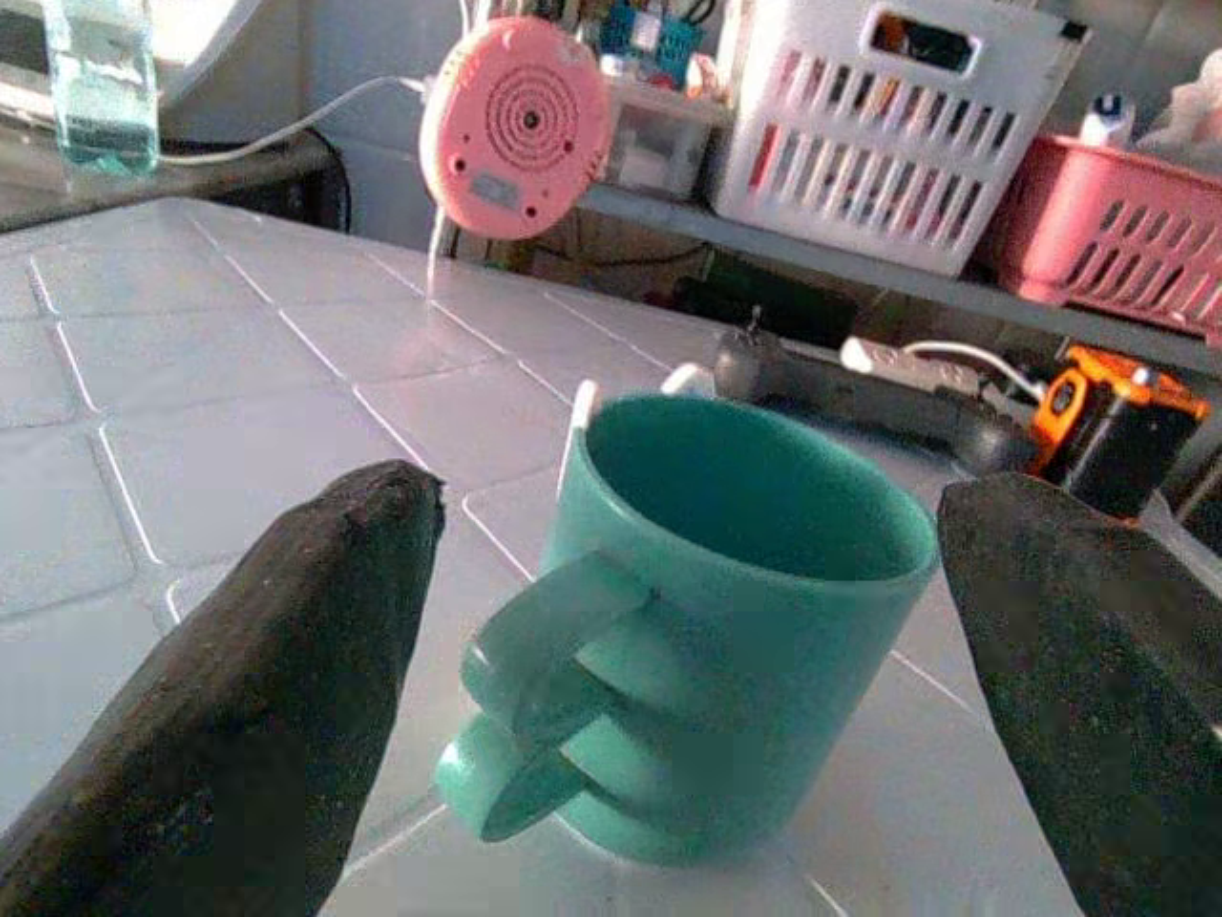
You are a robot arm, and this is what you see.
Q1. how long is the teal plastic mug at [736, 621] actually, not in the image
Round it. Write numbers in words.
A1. Five inches.

